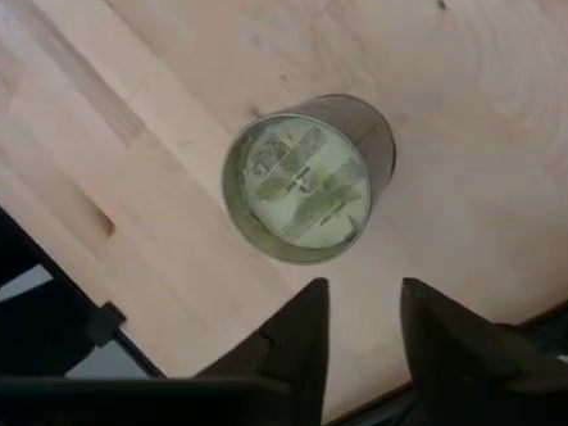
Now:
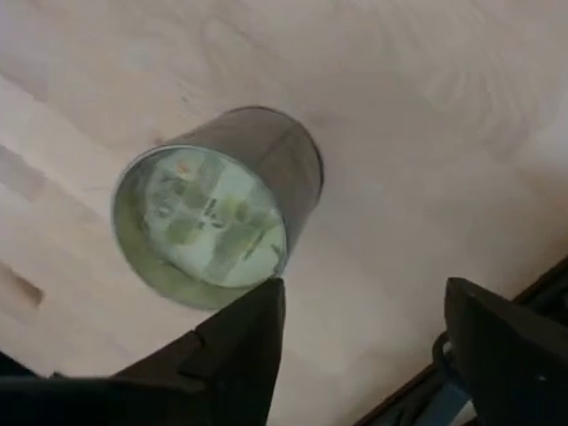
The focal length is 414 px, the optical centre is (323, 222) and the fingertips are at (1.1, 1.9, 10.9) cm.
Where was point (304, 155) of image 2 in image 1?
[386, 145]
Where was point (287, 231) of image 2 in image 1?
[367, 205]
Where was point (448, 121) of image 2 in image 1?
[517, 139]
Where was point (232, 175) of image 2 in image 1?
[330, 149]
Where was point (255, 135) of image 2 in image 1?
[356, 119]
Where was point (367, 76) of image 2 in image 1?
[453, 86]
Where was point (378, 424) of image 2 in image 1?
[392, 405]
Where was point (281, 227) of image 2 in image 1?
[363, 201]
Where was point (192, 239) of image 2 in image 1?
[279, 198]
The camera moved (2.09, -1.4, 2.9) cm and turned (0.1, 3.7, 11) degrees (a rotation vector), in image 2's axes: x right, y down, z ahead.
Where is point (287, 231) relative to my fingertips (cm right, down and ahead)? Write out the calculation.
Match in image 1: (367, 205)
Lens distortion: small
With the camera's turn undone = (367, 205) rotated by (-0.1, -3.7, -11) degrees = (336, 200)
Parallax in x = 336 - 287 = 49 px
Pixels from centre = 336 - 323 = 13 px
Depth = (focal length * move right - pixels from centre * move ahead) / parallax = (414 * 2.09 - 13 * 2.9) / 49 = (865.26 - 37.7) / 49 = 827.56 / 49 = 16.9 cm
Right of the camera = (x - centre x) * depth / focal length = (287 - 323) * 16.9 / 414 = -1.5 cm
Down from the camera = (y - centre y) * depth / focal length = (231 - 222) * 16.9 / 414 = 0.4 cm
From the fingertips = (right, down, depth) - fingertips = (-1.5, 0.4, 16.9) - (1.1, 1.9, 10.9) = (-2.6, -1.5, 6.0) cm
Between the fingers? no
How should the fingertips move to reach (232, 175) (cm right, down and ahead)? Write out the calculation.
Match in image 1: (330, 149)
Lens distortion: small
With the camera's turn undone = (330, 149) rotated by (-0.1, -3.7, -11) degrees = (289, 152)
Parallax in x = 289 - 232 = 57 px
Pixels from centre = 289 - 323 = -34 px
Depth = (focal length * move right - pixels from centre * move ahead) / parallax = (414 * 2.09 - (-34) * 2.9) / 57 = (865.26 - (-98.6)) / 57 = 963.86 / 57 = 16.9 cm
Right of the camera = (x - centre x) * depth / focal length = (232 - 323) * 16.9 / 414 = -3.7 cm
Down from the camera = (y - centre y) * depth / focal length = (175 - 222) * 16.9 / 414 = -1.9 cm
From the fingertips = (right, down, depth) - fingertips = (-3.7, -1.9, 16.9) - (1.1, 1.9, 10.9) = (-4.8, -3.8, 6.0) cm
Between the fingers? no
